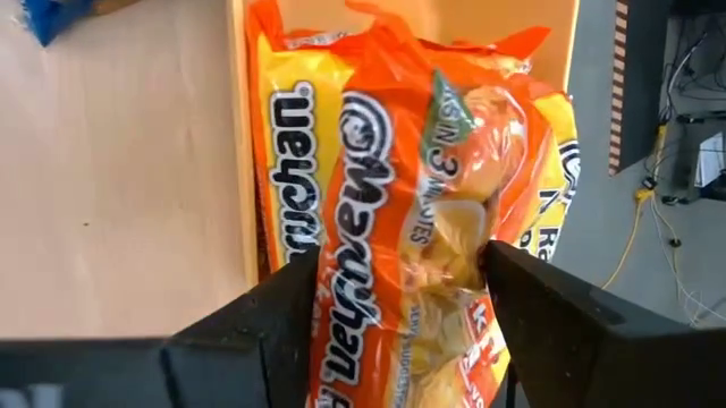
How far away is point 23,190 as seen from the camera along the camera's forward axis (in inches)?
5.28

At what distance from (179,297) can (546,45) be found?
207 mm

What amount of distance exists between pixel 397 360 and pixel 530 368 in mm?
30

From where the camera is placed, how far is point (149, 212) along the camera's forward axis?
157 millimetres

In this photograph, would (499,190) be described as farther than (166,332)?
No

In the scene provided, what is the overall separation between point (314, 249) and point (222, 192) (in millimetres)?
88

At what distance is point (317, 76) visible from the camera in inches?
4.41

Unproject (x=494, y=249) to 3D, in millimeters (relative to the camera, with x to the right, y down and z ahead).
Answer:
(34, 12, 96)

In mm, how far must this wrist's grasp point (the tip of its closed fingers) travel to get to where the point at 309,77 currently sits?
64

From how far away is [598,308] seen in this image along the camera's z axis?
0.063 metres

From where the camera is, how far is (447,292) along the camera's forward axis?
92 millimetres

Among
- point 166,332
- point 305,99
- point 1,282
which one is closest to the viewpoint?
point 305,99

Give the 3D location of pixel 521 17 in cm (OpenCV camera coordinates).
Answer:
(7.7, -9.2, 17.9)

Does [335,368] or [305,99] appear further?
[305,99]

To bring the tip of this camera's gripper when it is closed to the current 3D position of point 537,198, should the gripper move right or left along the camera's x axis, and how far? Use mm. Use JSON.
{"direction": "right", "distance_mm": 46}

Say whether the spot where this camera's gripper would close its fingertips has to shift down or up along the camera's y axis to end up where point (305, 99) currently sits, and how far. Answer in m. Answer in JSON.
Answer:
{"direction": "up", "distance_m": 0.051}

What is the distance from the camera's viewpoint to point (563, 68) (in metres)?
0.168

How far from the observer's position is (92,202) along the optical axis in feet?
0.478

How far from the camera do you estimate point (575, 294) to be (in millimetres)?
69

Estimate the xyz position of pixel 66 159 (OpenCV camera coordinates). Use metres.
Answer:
(-0.113, -0.018, 0.139)

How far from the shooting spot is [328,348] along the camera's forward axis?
3.63 inches

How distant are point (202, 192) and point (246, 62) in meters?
0.073

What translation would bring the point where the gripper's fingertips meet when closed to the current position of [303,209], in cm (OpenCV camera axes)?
(-3.1, -1.7, 1.3)

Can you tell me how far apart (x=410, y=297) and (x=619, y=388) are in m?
0.044

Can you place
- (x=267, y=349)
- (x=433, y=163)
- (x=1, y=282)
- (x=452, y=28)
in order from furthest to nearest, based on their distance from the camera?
(x=452, y=28) > (x=1, y=282) > (x=433, y=163) > (x=267, y=349)

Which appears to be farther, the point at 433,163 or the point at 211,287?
the point at 211,287

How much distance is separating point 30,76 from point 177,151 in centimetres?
5.3
